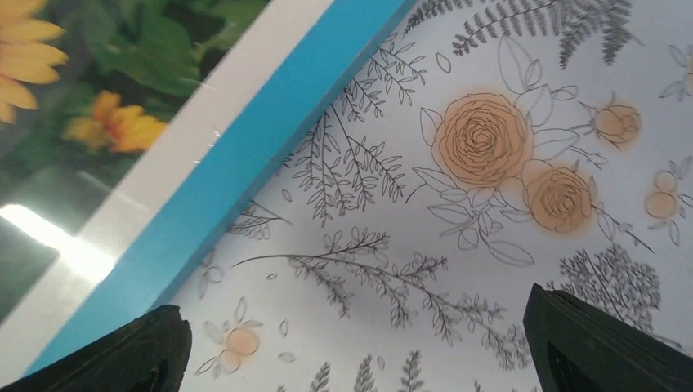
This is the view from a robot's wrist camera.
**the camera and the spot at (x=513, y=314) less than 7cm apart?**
no

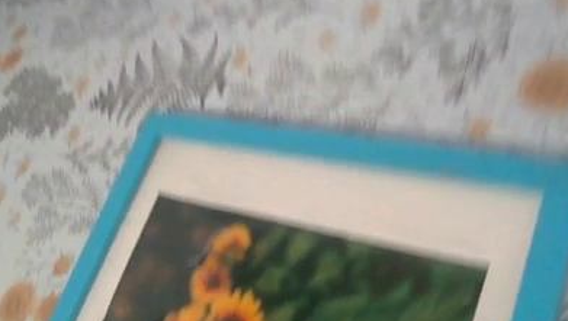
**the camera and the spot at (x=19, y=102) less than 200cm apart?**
yes

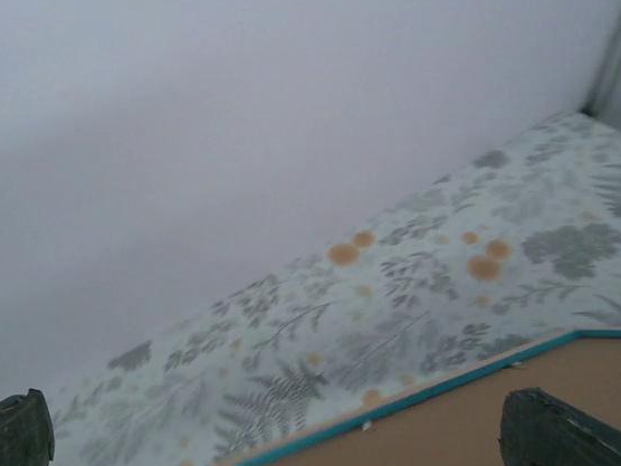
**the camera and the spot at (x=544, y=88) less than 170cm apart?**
yes

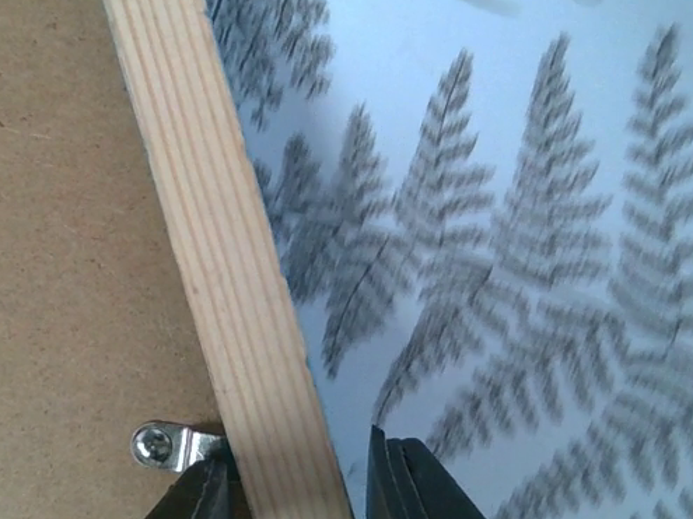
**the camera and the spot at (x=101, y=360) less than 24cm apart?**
yes

